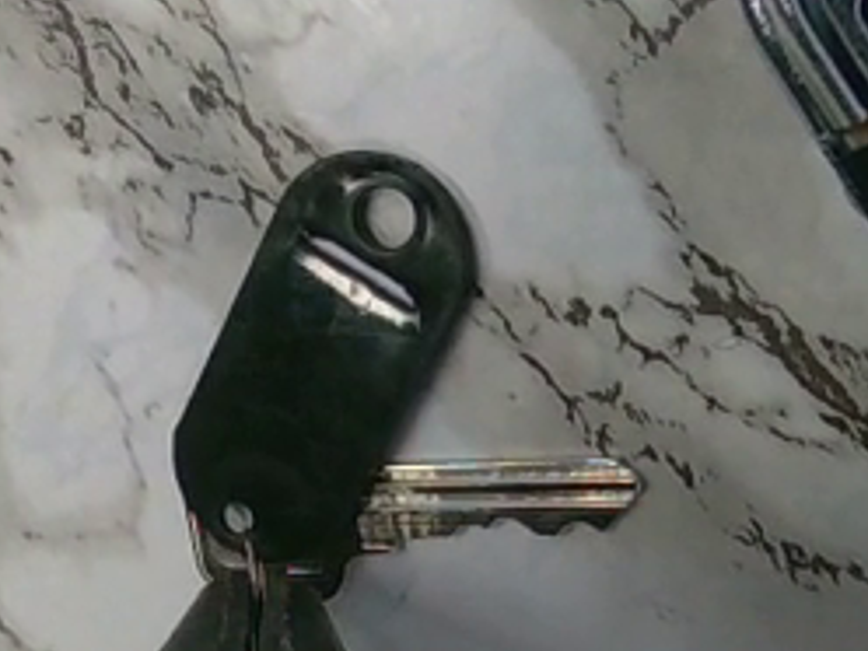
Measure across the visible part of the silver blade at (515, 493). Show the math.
Physical size: about 3.0 cm
Opposite edges: (361, 512), (639, 478)
Apparent size = sqrt((639 - 361)^2 + (512 - 478)^2) = 280 px
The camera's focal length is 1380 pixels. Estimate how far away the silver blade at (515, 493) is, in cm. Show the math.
Depth = focal length * physical size / apparent size = 1380 * 3.0 / 280 = 14.8 cm
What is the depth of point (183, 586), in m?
0.167
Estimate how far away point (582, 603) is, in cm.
14.5
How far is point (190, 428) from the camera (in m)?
0.153
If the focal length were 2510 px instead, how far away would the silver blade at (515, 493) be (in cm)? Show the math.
Depth = focal length * physical size / apparent size = 2510 * 3.0 / 280 = 26.9 cm
